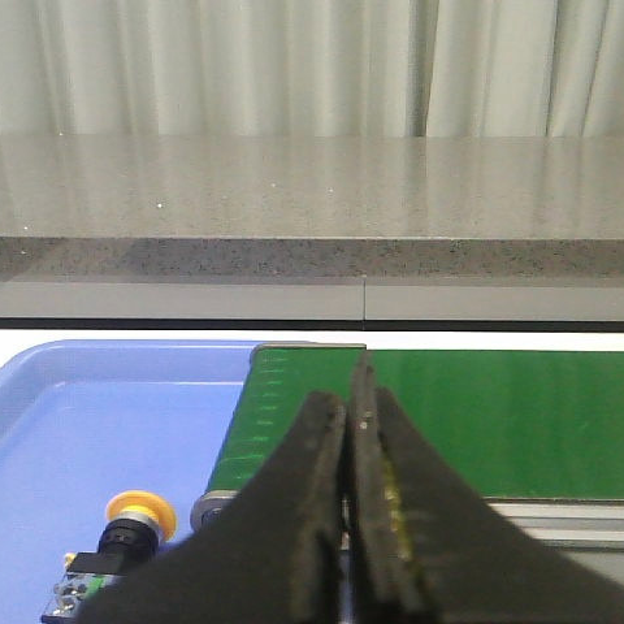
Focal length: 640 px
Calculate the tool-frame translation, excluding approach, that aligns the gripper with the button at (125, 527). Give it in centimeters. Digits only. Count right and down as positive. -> -11, 16
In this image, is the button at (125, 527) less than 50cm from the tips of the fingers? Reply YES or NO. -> YES
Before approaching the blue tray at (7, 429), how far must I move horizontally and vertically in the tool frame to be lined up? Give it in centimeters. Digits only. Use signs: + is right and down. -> -23, 18
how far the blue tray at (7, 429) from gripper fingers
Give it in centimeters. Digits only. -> 42
